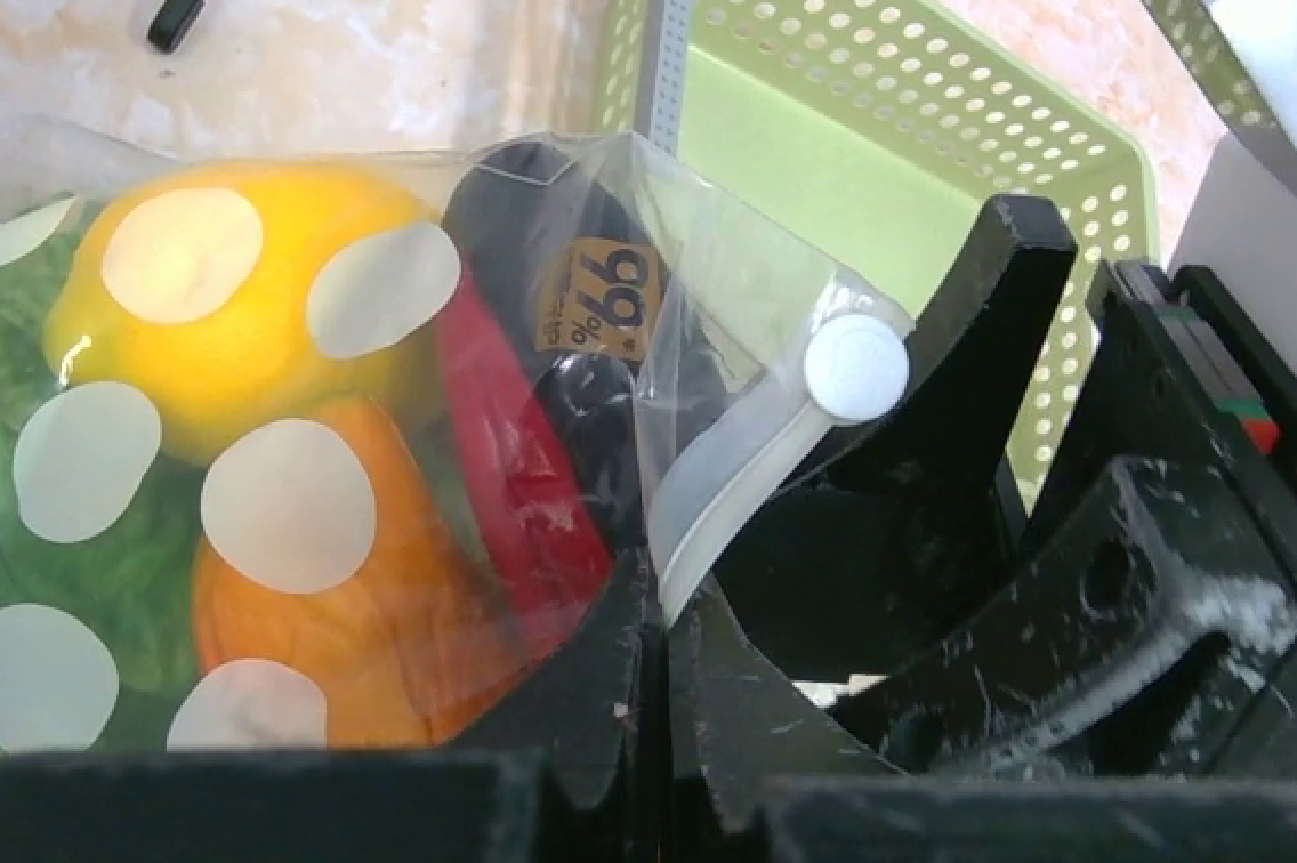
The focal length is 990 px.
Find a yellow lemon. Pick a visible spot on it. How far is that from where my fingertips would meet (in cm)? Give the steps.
Where the fingertips would meet: pixel (662, 583), depth: about 14.9 cm
Yellow lemon: pixel (231, 304), depth: about 17.2 cm
Ahead = object depth - fingertip depth = 17.2 - 14.9 = 2.3 cm
Right of the fingertips: about -7.5 cm
Down from the fingertips: about -4.6 cm
Distance = sqrt(ahead^2 + right^2 + down^2) = sqrt(2.3^2 + (-7.5)^2 + (-4.6)^2) = 9.1 cm
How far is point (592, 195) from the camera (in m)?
0.167
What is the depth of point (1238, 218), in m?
0.134
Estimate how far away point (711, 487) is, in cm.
13.4
